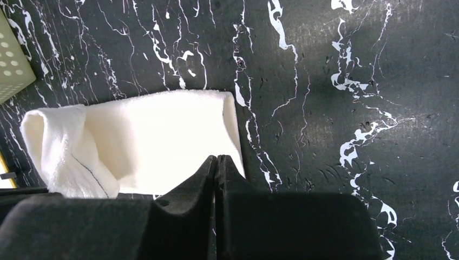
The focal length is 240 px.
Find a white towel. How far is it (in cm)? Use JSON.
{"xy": [162, 136], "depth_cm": 30.2}
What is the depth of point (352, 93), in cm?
21.2
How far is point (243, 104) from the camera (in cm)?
26.0
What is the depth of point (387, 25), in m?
0.18
